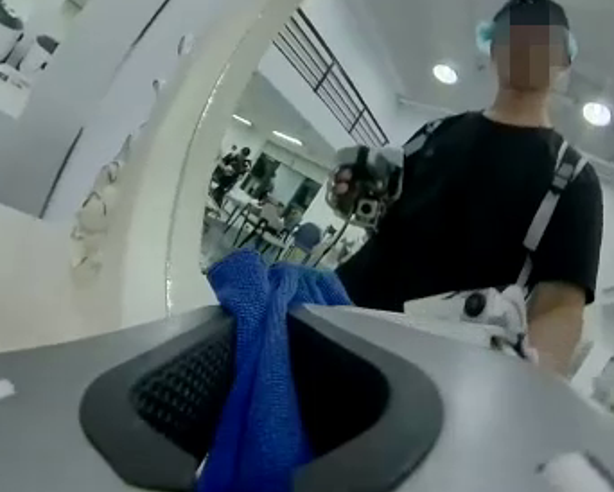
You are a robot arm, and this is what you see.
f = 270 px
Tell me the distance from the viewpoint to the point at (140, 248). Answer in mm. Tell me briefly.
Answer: 197 mm or so.
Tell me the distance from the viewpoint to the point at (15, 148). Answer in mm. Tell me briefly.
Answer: 652 mm or so.
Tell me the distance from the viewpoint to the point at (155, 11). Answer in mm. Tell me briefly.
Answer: 697 mm or so.
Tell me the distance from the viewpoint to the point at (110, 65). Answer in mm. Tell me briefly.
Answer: 725 mm or so.
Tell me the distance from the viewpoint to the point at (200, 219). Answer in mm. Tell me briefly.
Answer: 229 mm or so.
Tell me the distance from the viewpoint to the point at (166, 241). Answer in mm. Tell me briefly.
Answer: 206 mm or so.
